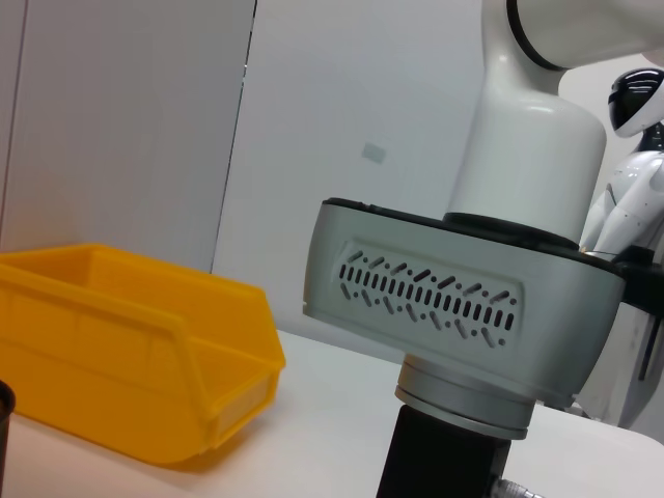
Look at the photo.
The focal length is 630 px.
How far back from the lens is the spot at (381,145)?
approx. 33 in
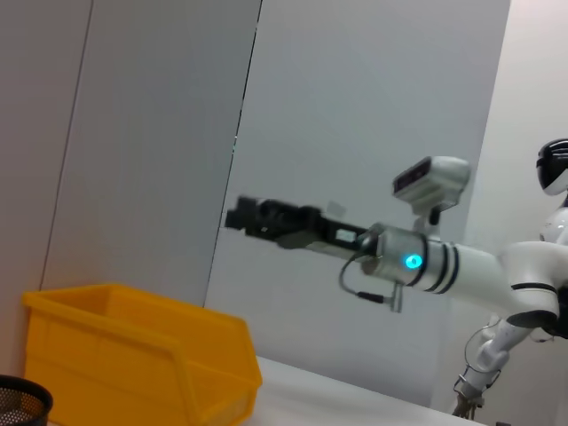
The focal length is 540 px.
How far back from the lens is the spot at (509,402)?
approx. 92 in
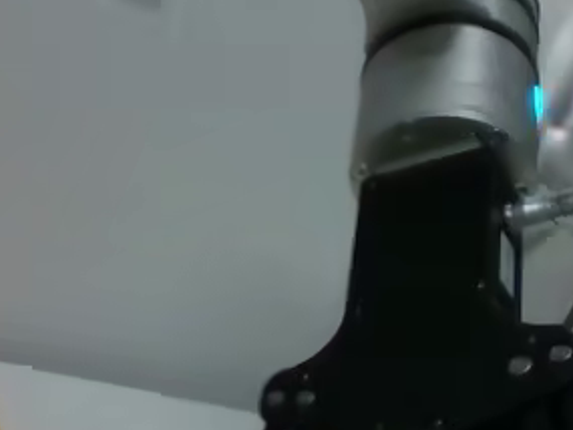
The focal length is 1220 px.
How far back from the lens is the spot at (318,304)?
approx. 32 in
